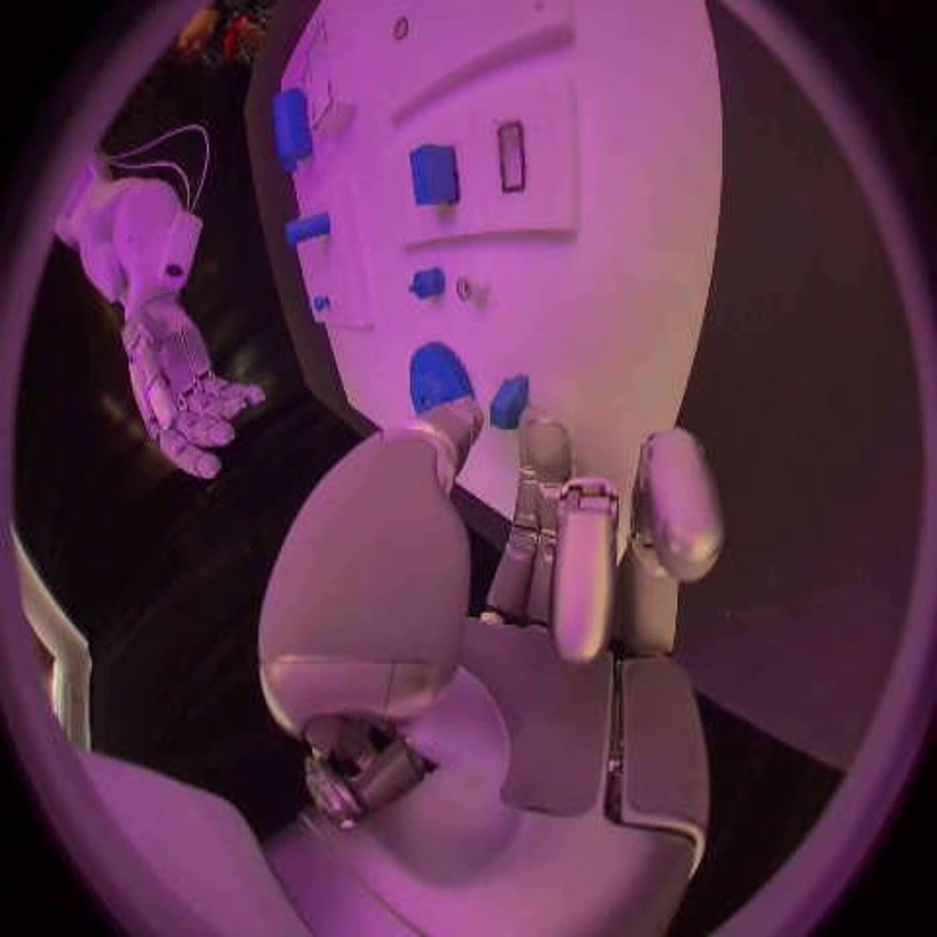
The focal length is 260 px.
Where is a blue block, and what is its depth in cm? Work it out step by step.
Pixel: (512, 395)
Edges: (499, 425), (522, 376)
Apparent size = sqrt((522 - 499)**2 + (425 - 376)**2) = 54 px
Real size ~ 2.6 cm
Depth = focal length * real size / apparent size = 260 * 2.6 / 54 = 12.5 cm
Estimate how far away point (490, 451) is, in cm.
19.1
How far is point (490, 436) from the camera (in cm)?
18.2
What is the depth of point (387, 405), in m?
0.28
